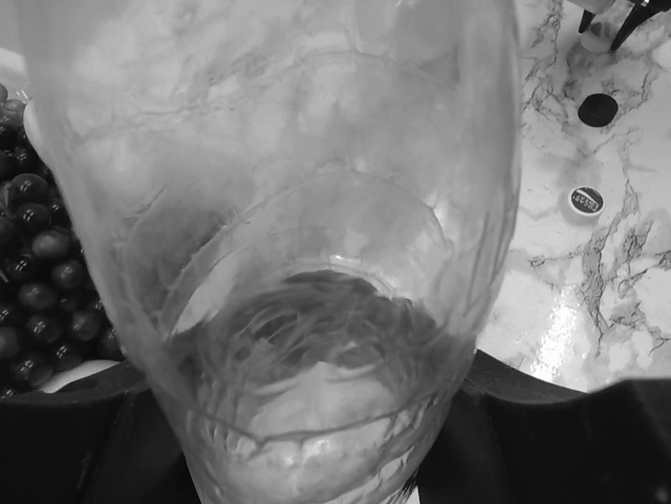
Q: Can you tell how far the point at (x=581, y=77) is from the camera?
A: Approx. 39.7cm
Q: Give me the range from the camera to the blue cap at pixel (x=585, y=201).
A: Approx. 33.1cm
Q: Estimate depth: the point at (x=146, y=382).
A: Approx. 7.7cm
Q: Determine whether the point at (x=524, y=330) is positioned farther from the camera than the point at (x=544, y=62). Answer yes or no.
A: No
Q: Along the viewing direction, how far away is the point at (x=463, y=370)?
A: Approx. 8.5cm
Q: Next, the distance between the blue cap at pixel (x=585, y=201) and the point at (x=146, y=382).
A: Approx. 35.4cm
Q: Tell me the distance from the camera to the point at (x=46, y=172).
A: Approx. 31.2cm
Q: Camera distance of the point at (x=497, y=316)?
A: Approx. 31.3cm
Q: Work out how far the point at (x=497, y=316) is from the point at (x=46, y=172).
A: Approx. 36.3cm
